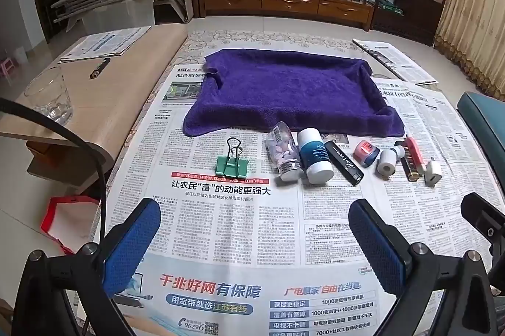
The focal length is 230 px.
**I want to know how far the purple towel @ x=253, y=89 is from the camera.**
It's about 16.9 in away.

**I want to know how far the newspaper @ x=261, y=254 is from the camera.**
It's about 9.0 in away.

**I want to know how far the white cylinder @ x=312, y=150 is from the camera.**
It's about 11.5 in away.

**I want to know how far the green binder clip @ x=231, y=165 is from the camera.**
It's about 12.1 in away.

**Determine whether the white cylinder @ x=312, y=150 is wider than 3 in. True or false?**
false

